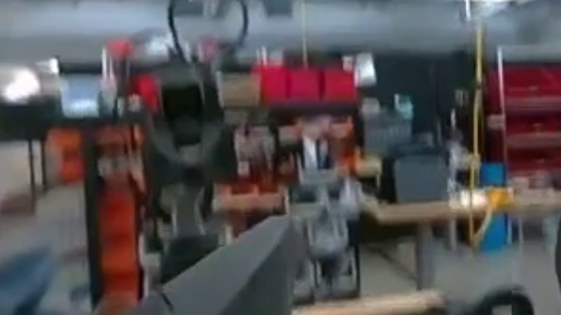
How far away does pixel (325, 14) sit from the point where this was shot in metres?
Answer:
4.73 m
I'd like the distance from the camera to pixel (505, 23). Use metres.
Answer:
4.63 m
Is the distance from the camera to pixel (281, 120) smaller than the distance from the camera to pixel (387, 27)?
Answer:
yes
